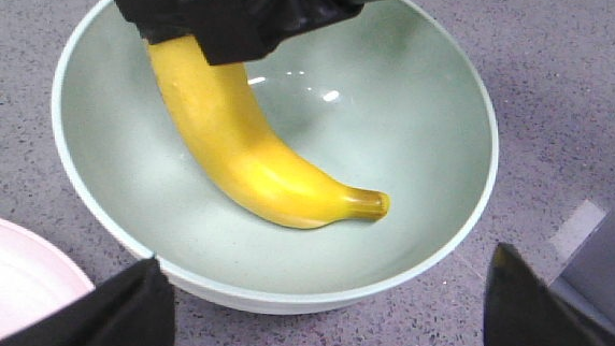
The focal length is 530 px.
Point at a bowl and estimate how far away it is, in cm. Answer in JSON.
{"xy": [373, 95], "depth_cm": 31.6}
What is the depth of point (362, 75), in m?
0.317
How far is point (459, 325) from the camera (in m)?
0.297
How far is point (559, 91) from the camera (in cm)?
42.1
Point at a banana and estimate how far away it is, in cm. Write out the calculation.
Position in the image: (226, 131)
Opposite edges: (147, 50), (335, 221)
Apparent size = √((335 - 147)² + (221 - 50)²) = 254 px
Physical size ≈ 12.1 cm
Distance = focal length × physical size / apparent size = 530 × 12.1 / 254 = 25.2 cm
